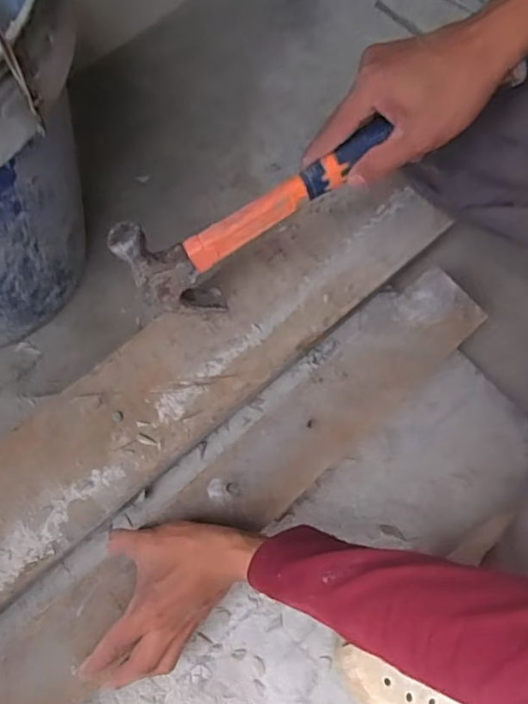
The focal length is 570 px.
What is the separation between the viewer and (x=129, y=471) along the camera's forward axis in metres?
0.495

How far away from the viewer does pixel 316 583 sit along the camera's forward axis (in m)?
0.373

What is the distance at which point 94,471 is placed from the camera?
49.0 centimetres

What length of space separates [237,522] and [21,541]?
0.630 feet

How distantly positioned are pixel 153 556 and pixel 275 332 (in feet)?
0.829

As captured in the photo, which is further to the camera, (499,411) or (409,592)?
(499,411)

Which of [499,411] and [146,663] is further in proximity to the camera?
[499,411]

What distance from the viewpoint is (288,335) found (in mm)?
574

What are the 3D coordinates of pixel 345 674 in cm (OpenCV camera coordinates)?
(6.8, 27.3, 45.6)

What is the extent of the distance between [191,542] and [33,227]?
28.7 centimetres

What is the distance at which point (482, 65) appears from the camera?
416 mm

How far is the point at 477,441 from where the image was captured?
1.966 feet

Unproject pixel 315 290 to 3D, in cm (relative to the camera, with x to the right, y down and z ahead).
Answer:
(4.7, -5.6, 59.7)

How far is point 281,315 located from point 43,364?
0.257 metres

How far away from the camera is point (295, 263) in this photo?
1.986 feet

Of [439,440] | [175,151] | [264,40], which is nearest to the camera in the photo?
[439,440]

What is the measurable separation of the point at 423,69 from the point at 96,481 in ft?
1.291

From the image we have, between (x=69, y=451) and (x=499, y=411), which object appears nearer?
(x=69, y=451)

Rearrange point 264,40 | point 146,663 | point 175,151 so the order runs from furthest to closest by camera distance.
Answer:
1. point 264,40
2. point 175,151
3. point 146,663

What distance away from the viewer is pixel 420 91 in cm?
42.3

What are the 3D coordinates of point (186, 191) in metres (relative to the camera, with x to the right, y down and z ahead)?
(-0.096, -0.182, 0.697)

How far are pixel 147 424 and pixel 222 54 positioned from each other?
51.2cm

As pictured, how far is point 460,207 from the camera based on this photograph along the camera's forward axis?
1.879 ft
